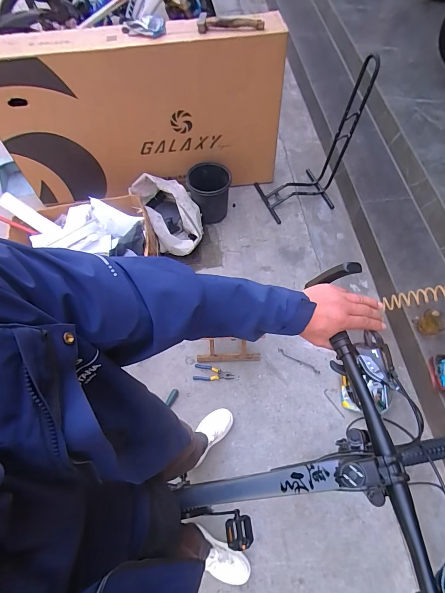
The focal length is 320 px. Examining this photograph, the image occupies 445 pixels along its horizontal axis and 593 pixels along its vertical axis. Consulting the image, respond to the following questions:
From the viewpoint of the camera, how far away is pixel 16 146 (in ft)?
5.642

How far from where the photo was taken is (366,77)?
1559 mm

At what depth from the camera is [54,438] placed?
24.9cm

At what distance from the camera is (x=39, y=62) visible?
1443 mm

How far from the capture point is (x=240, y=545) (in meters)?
0.978

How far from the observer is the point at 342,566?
110.9 cm

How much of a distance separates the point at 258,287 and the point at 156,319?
19.5 centimetres

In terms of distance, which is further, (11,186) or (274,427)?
(11,186)

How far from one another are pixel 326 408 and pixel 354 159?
132.8cm

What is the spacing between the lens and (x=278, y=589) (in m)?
1.082

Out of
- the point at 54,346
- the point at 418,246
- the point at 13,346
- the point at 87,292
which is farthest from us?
the point at 418,246

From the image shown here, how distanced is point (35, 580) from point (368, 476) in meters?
0.428

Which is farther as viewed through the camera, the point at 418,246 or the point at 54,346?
the point at 418,246

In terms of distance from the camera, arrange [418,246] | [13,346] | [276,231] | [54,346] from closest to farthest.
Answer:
[13,346], [54,346], [418,246], [276,231]

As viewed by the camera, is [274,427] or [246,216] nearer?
[274,427]

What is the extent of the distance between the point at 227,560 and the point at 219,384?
2.177 feet

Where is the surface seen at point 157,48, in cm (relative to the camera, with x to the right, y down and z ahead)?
(-28.1, -107.1, 152.0)

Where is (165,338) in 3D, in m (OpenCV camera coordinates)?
(-0.068, 0.052, 0.389)

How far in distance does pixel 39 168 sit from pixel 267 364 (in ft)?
5.228

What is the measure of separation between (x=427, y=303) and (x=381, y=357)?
3.808ft

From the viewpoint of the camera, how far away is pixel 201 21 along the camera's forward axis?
1476 millimetres

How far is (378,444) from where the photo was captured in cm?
47.0

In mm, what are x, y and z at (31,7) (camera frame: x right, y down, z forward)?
(-1063, -1603, 1987)
